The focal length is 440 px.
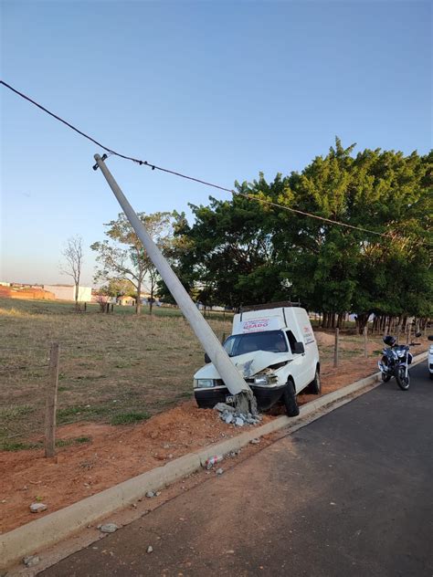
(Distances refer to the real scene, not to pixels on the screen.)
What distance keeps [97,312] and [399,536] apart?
4258cm

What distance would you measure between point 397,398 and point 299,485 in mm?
6149

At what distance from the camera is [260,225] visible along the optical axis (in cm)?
3494

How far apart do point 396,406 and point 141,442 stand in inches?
226

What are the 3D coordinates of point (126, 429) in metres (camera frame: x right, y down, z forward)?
(-1.44, 2.26, 6.99)

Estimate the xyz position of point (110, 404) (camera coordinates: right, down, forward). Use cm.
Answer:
(-220, 240, 901)

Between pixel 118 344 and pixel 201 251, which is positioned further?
pixel 201 251

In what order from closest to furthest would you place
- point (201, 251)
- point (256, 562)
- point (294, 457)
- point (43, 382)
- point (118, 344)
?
point (256, 562)
point (294, 457)
point (43, 382)
point (118, 344)
point (201, 251)

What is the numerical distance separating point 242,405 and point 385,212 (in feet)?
82.9

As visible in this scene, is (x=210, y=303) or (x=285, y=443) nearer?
(x=285, y=443)

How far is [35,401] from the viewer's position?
9.21 metres

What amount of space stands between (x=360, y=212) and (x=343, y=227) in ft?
6.53

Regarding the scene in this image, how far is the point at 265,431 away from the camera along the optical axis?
6.94m

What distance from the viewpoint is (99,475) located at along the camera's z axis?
15.7 ft

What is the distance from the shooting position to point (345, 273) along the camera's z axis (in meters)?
30.7

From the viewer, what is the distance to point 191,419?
688cm

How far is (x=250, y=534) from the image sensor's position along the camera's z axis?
3.70 m

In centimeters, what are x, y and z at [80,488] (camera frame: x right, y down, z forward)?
(-137, 203, 441)

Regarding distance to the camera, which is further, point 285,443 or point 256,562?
point 285,443

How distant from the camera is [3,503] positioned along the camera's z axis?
4109mm

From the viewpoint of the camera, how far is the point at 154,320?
3600cm

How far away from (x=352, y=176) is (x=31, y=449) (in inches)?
1206

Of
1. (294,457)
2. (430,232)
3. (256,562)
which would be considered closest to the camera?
(256,562)
